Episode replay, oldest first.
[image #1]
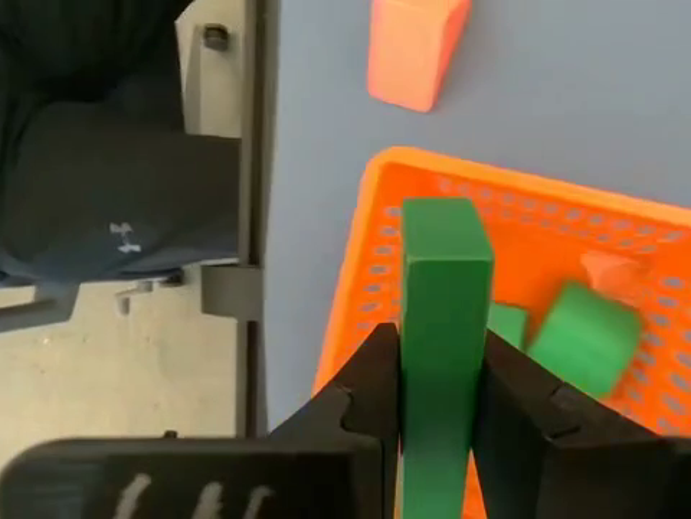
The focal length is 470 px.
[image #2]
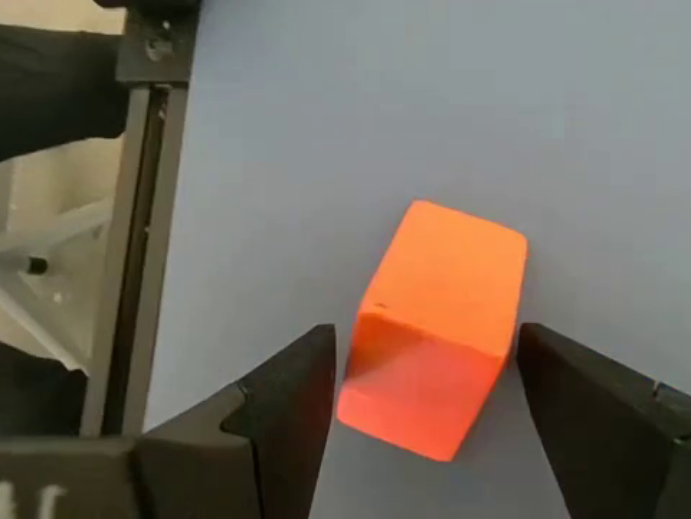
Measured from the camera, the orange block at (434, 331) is 86 millimetres away.
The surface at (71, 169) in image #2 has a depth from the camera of 1057 millimetres.
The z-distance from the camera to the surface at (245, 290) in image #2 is 126 millimetres.
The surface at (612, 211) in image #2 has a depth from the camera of 107 millimetres.
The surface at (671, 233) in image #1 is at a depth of 122 millimetres.
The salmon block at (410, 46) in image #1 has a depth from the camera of 178 millimetres.
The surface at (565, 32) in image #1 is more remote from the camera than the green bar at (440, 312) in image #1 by 99 millimetres.
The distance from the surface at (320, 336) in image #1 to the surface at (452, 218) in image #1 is 150 millimetres.
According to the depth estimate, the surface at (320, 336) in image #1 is 222 millimetres from the camera.
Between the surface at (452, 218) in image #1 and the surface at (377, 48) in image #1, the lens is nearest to the surface at (452, 218) in image #1.
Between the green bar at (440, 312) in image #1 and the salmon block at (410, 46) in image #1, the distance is 138 millimetres.
